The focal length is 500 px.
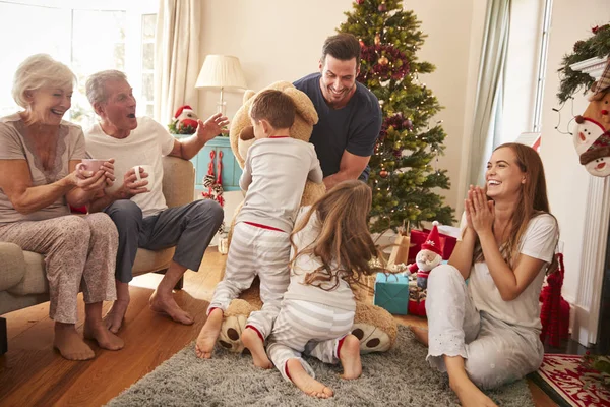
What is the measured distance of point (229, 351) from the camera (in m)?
1.81

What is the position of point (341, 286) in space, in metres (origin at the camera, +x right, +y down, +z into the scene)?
(0.12, 0.28, 1.69)

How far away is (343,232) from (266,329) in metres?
0.42

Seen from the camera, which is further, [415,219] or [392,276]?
[415,219]

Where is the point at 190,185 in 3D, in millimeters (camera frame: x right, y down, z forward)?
(-583, -91, 2572)

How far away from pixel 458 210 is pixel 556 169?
1914mm

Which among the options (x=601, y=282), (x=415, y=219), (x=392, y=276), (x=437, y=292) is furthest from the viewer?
(x=415, y=219)

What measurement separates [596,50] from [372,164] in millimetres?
1839

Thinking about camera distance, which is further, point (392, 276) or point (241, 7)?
point (241, 7)

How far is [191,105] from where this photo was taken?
4.57 meters

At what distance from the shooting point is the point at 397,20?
3564 millimetres

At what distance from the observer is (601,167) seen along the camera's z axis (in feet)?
5.91

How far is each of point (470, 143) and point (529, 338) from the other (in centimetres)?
271

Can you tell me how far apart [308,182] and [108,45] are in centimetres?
360

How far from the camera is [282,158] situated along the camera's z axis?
75.8 inches

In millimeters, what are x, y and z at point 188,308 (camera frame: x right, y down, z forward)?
(-551, 498, 2391)

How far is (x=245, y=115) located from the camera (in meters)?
2.18

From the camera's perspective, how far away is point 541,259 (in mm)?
1671

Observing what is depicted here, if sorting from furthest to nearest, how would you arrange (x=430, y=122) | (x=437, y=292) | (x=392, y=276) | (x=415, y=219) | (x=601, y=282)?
(x=430, y=122) > (x=415, y=219) > (x=392, y=276) > (x=601, y=282) > (x=437, y=292)

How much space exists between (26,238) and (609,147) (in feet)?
6.70

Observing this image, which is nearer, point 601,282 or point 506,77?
point 601,282

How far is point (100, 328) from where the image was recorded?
73.9 inches

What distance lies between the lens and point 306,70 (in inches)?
175
